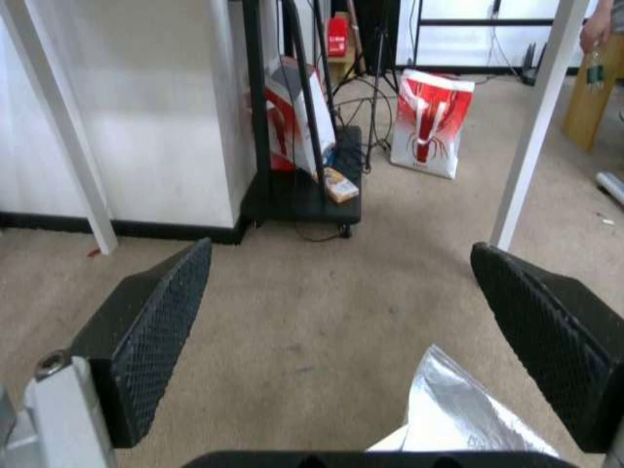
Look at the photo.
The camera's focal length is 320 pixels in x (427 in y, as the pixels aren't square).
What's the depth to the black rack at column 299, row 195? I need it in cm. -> 111.1 centimeters
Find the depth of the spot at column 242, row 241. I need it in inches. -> 41.9 inches
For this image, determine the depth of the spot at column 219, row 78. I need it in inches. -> 34.2 inches
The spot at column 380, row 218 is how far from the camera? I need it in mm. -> 1147 millimeters
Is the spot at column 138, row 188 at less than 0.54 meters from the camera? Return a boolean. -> false
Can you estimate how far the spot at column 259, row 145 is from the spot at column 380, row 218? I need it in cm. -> 47.0 centimeters
